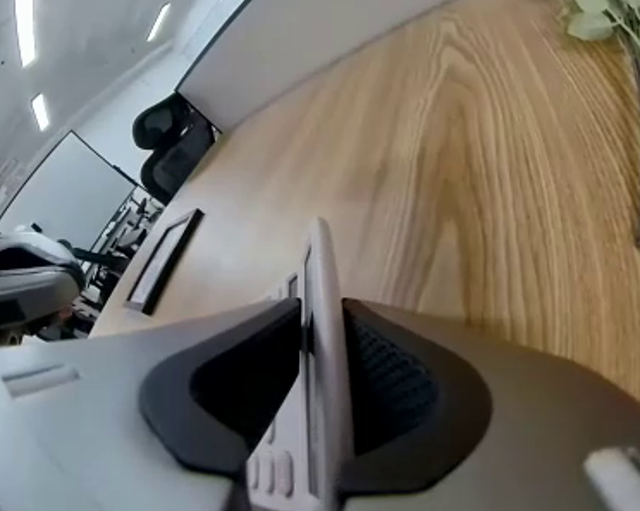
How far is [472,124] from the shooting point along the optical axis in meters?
0.166

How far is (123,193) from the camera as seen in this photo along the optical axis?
237.1 centimetres

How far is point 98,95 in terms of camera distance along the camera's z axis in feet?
13.000

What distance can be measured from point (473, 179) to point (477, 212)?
0.084ft

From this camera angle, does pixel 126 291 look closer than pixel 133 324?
No

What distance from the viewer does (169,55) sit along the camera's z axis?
4.703 m

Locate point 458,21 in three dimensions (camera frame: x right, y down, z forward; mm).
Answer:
(201, -314, 239)

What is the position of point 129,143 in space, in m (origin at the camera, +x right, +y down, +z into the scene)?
(-4.368, -2.261, 4.750)

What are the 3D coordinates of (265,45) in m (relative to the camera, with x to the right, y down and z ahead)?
(-0.141, -0.507, 0.496)

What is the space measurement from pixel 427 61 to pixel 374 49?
0.649 feet

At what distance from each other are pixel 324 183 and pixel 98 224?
9.843 feet

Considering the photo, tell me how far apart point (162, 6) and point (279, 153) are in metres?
6.807

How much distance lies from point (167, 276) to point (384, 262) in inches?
15.42

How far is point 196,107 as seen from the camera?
31.71 inches

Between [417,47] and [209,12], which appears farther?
[209,12]

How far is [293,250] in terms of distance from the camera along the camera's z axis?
0.241 m

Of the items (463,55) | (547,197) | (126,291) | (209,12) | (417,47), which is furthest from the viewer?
(209,12)

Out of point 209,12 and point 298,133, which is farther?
point 209,12

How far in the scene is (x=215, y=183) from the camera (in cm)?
54.0

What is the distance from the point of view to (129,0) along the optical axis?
9.167 ft

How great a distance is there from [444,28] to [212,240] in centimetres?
47.0

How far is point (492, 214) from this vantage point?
0.435 feet

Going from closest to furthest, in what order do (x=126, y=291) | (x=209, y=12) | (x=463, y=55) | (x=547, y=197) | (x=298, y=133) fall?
(x=547, y=197)
(x=463, y=55)
(x=298, y=133)
(x=126, y=291)
(x=209, y=12)
